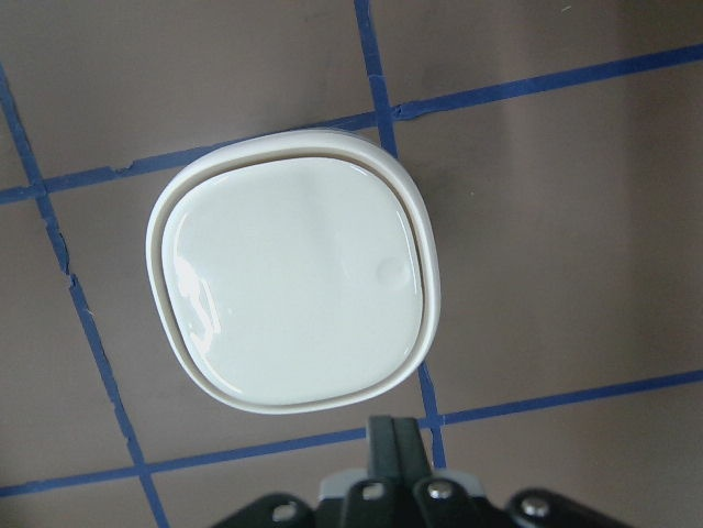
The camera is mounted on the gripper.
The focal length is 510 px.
what depth is the spot at column 456, row 459 at
Measure in centimetres. Return JSON.
Answer: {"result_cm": 42}
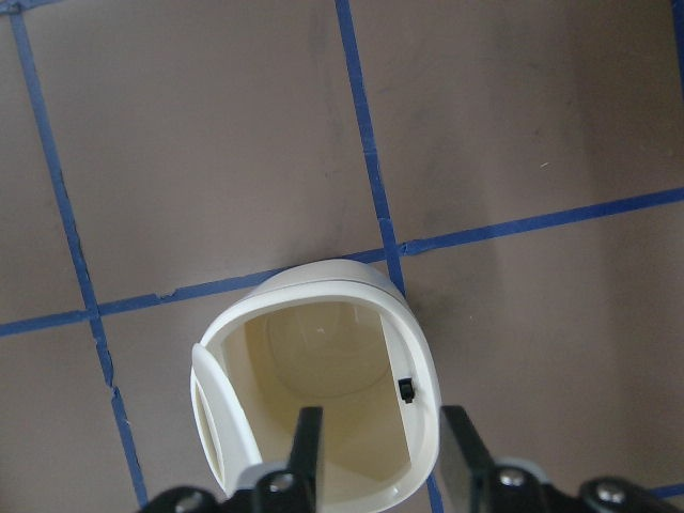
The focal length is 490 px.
what depth is the spot at column 643, row 314 at
Measure in centimetres. Return JSON.
Answer: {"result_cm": 38}
